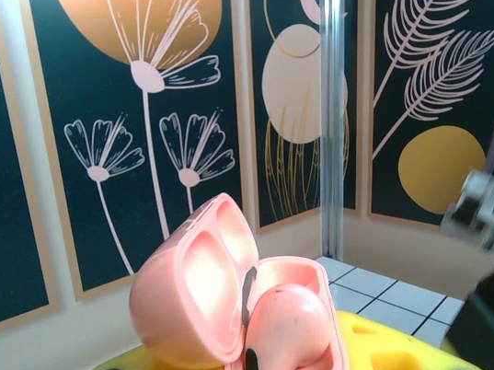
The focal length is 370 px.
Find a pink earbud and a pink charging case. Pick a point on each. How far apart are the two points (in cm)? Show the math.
Pink earbud: pixel (289, 329), depth ≈ 6.7 cm
Pink charging case: pixel (185, 292), depth ≈ 5.8 cm
Offset across the image ≈ 1.9 cm
Depth offset = 6.7 − 5.8 = 0.9 cm
Straight-line distance = √(offset across the image² + depth offset²) = √(1.9² + 0.9²) = 2.1 cm
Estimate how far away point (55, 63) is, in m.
0.454
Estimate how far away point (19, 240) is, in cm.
45.3
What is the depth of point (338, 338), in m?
0.070
